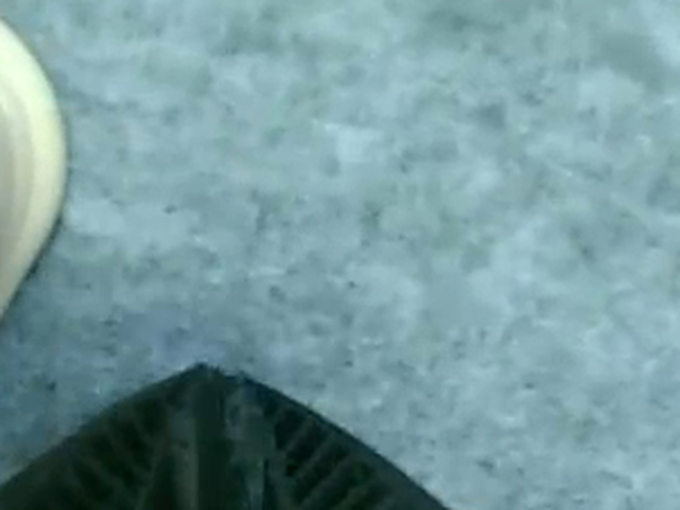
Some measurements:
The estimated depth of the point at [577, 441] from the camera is fifteen centimetres.
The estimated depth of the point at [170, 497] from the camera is eleven centimetres.
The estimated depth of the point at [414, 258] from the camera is fourteen centimetres.
